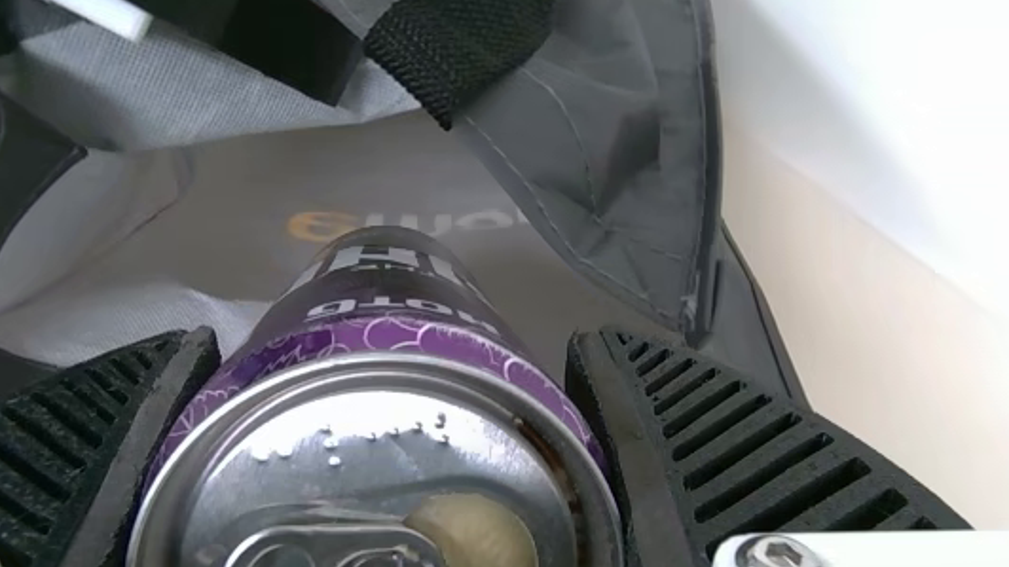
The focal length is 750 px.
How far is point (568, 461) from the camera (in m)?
0.084
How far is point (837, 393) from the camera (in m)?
0.398
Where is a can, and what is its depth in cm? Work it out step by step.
Position in the image: (372, 558)
Opposite edges: (146, 493), (607, 489)
Span in the image = sqrt((607 - 146)**2 + (493 - 489)**2) = 461 px
Actual span ~ 5.0 cm
Distance from the camera = focal length * actual span / span in the image = 750 * 5.0 / 461 = 8.1 cm
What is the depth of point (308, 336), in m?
0.087
